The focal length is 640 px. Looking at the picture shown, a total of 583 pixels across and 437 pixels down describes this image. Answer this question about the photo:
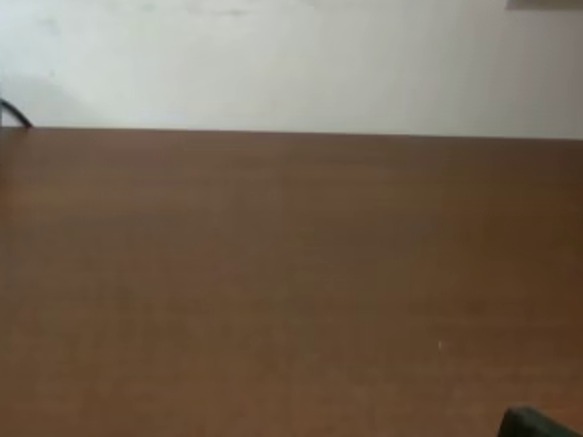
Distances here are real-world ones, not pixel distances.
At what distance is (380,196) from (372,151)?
9.2 cm

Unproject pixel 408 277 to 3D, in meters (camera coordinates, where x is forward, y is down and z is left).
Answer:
(0.444, 0.039, -0.075)

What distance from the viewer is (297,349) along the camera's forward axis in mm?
367

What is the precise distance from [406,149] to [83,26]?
0.321m

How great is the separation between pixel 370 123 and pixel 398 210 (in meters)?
0.157

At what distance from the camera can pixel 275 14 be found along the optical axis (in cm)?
57.7

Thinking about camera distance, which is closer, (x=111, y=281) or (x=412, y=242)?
(x=111, y=281)

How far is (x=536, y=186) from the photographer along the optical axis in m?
0.593

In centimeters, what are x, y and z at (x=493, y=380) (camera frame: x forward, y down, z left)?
(36.9, 8.7, -10.6)

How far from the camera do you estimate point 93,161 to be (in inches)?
21.19

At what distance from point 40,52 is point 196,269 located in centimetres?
28.4

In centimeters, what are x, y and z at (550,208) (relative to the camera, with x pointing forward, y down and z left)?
(55.7, -0.9, -20.5)

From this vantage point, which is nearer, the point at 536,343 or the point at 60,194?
the point at 536,343

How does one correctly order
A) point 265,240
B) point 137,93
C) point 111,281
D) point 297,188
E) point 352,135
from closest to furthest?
point 111,281 < point 265,240 < point 297,188 < point 137,93 < point 352,135

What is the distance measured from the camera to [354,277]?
0.435 m

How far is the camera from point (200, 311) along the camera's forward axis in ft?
1.260

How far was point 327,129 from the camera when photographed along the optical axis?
64.8 centimetres

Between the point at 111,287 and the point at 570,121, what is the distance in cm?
50.7

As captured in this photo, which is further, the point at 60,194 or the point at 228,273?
the point at 60,194

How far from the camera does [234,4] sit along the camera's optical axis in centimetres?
56.6

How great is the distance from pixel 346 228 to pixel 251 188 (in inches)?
3.43

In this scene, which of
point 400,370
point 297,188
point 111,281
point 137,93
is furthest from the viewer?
point 137,93

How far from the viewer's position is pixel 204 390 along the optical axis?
329mm
